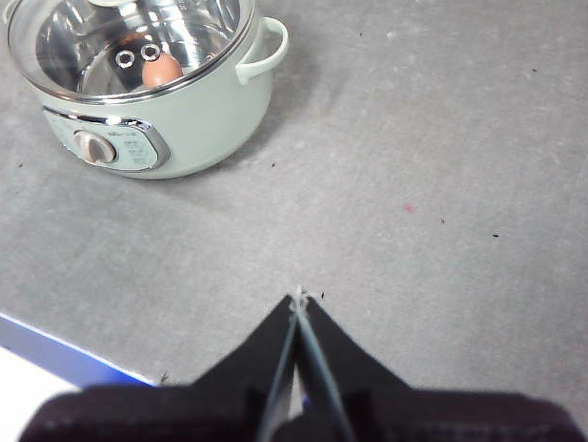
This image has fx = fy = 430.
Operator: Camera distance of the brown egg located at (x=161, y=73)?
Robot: I'd say 18.5 inches.
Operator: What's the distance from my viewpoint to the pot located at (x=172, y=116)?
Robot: I'd estimate 15.4 inches.
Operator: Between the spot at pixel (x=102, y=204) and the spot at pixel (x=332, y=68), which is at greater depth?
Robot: The spot at pixel (x=332, y=68) is further away.
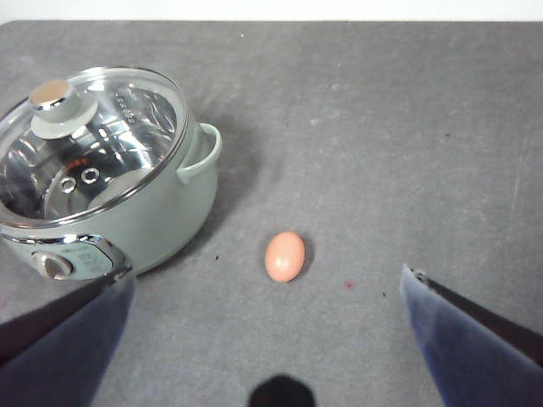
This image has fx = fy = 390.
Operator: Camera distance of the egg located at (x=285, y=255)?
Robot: I'd say 16.1 inches.
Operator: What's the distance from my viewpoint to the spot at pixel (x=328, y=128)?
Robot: I'd estimate 21.9 inches.
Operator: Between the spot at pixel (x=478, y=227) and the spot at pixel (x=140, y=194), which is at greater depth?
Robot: The spot at pixel (x=478, y=227) is further away.
